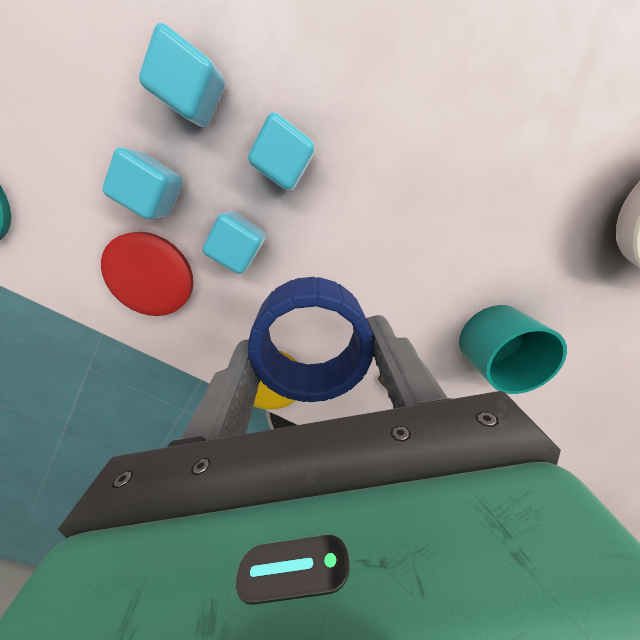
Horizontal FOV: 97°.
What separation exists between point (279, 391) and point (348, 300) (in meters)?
0.06

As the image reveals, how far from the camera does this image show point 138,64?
18.1cm

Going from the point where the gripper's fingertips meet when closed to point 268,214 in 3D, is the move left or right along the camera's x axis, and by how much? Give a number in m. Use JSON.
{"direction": "left", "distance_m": 0.037}

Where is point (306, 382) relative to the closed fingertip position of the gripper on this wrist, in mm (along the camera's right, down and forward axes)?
(-4, 23, -4)

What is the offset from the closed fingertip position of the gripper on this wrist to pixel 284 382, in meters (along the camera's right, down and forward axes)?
(-0.015, 0.021, -0.012)

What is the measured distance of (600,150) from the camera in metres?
0.21

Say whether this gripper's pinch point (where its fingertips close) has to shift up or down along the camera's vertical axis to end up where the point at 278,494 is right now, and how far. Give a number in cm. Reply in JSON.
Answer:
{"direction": "down", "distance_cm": 2.4}

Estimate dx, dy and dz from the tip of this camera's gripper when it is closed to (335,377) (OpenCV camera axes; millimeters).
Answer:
(13, 20, -6)

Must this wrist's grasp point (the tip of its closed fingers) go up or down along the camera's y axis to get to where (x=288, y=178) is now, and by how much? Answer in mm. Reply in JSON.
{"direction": "up", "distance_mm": 105}

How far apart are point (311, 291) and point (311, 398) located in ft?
0.20

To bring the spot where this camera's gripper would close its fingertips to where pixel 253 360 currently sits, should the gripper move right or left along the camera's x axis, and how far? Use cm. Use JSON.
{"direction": "left", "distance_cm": 3.0}

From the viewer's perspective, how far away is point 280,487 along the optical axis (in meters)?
0.06

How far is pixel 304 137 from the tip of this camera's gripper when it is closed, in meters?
0.13

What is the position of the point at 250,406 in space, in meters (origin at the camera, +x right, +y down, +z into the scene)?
(-0.033, 0.041, 0.133)

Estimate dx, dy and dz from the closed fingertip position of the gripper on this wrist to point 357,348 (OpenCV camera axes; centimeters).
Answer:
(2.4, 0.2, -1.2)

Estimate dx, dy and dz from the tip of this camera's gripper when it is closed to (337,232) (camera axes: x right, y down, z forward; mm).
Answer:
(18, -85, 66)

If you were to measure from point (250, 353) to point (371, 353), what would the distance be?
61 millimetres

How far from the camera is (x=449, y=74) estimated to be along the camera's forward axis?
0.19m

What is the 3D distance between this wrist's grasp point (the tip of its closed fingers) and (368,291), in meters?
0.11

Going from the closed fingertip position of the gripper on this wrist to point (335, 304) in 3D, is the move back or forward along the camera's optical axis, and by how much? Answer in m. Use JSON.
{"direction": "back", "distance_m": 0.034}
